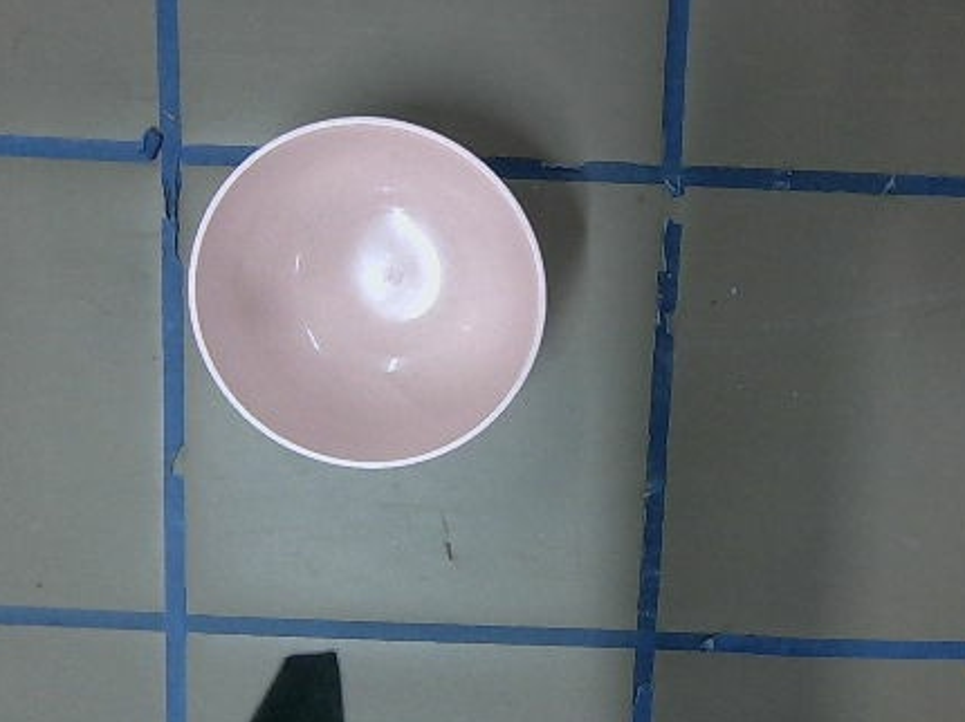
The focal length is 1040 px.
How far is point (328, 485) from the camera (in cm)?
52.0
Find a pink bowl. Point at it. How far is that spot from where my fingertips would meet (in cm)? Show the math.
Where the fingertips would meet: pixel (651, 676), depth ≈ 16.0 cm
Pink bowl: pixel (369, 276), depth ≈ 49.6 cm
Forward = object depth - fingertip depth = 49.6 - 16.0 = 33.6 cm
Right of the fingertips ≈ -11.0 cm
Down from the fingertips ≈ -6.9 cm
Straight-line distance = √(forward² + right² + down²) = √(33.6² + (-11.0)² + (-6.9)²) = 36.0 cm
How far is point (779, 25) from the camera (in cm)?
48.9
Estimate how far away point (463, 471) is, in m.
0.520
